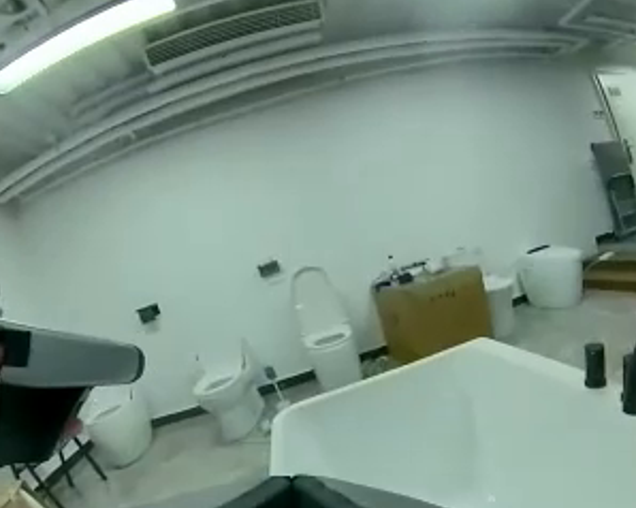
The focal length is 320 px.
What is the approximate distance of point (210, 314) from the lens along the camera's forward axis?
8.770ft

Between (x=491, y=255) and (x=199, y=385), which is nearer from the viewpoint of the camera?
(x=199, y=385)

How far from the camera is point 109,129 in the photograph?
2.299 metres

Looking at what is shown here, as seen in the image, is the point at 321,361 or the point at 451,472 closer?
the point at 451,472

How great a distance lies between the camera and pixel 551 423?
0.623 m

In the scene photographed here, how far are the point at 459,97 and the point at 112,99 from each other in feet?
10.297

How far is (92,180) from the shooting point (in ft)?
8.784

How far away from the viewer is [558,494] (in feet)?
1.842

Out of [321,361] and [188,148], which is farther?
[188,148]

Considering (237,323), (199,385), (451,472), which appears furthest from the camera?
(237,323)

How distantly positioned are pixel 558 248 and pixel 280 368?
2.819 metres

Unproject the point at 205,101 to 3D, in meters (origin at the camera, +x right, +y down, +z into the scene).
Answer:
(-0.877, -1.265, 2.501)

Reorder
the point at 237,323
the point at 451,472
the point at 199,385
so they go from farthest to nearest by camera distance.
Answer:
the point at 237,323 > the point at 199,385 > the point at 451,472

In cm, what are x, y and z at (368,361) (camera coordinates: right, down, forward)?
(45.3, 93.2, 271.2)

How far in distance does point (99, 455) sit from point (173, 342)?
1169mm

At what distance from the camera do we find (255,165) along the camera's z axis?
9.302ft

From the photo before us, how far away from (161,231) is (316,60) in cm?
194.3

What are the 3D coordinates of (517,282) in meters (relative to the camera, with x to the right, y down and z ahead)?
(1.992, 0.222, 2.990)

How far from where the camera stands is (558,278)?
252.6cm

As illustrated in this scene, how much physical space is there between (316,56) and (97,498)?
12.152 feet

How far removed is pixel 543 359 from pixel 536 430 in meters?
0.184

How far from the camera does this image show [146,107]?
2.274 m

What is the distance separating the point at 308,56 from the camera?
246.1 cm
